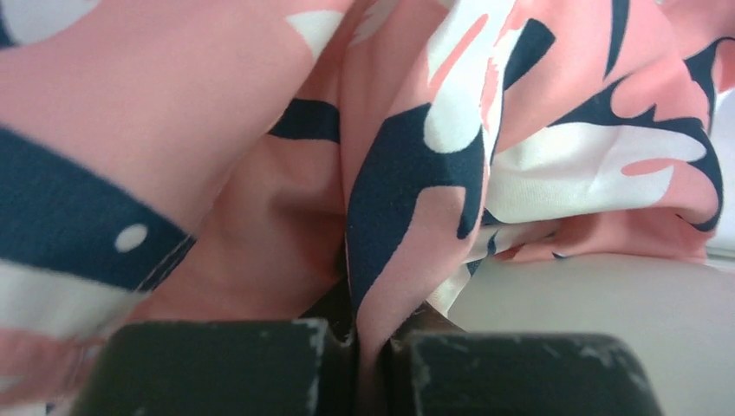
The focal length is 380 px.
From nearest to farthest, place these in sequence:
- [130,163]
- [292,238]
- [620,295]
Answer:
1. [130,163]
2. [292,238]
3. [620,295]

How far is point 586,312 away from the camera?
0.442ft

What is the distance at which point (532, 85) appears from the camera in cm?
10.7

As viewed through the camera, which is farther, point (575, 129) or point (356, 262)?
point (575, 129)

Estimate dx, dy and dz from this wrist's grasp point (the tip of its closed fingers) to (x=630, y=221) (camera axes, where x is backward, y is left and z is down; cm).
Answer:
(-0.2, -10.5, -1.4)

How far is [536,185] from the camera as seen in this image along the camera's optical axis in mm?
122

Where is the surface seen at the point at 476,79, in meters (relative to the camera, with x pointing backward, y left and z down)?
(-0.085, -0.024, -0.029)

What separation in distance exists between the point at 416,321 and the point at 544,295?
82mm

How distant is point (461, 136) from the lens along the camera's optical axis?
83 millimetres

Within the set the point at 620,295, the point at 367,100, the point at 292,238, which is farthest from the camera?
the point at 620,295

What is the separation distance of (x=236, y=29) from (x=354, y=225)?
5.0 centimetres

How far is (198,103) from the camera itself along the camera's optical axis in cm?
7.6

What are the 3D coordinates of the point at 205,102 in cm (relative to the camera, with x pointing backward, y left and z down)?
(-7.7, 3.5, -2.2)

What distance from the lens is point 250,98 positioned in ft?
0.271

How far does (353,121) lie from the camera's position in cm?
10.2

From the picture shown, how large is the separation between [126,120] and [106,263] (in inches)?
1.11

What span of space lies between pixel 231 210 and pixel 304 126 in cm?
3.4

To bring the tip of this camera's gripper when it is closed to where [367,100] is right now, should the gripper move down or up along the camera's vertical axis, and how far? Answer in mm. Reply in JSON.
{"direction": "up", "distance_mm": 47}

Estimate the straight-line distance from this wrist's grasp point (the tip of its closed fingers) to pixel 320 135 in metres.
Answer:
0.057

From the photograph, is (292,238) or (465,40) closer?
(465,40)

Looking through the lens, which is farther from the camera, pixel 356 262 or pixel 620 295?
pixel 620 295

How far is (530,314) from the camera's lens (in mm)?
135

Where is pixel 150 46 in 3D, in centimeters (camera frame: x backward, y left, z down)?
(-7.2, 4.3, -3.1)

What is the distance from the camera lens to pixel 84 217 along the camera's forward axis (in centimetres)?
6.7

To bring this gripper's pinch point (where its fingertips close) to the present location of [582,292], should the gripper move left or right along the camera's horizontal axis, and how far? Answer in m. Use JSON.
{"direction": "right", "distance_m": 0.079}

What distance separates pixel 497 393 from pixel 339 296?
2.37 inches

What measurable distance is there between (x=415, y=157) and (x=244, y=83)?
1.60 inches
